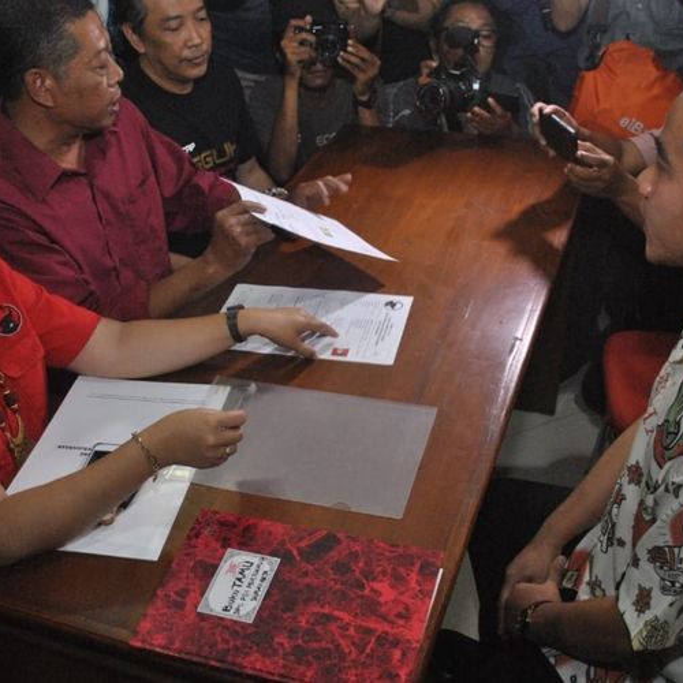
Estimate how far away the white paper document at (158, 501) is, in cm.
116.8
